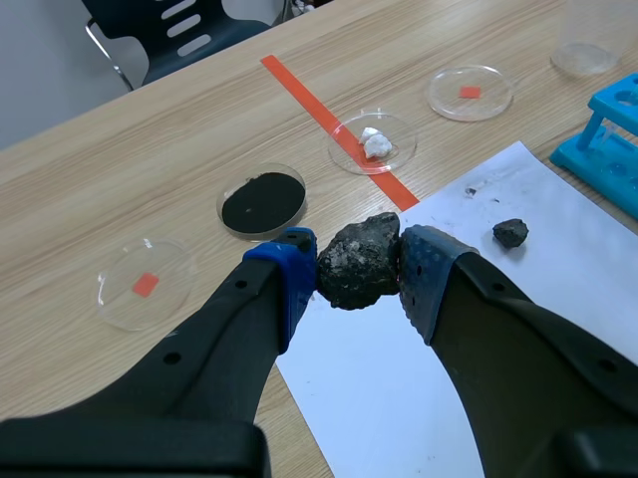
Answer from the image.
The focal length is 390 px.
Along the camera's viewing axis, how much farther is point (55,152) than the mineral at (359,261) (inches)? Number only.

13.8

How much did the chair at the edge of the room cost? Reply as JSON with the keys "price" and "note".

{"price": null, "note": "I can't tell what the chair cost from a photo."}

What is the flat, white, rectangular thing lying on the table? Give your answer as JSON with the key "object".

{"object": "sheet of paper"}

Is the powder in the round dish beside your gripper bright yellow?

No, the material in that dish is black.

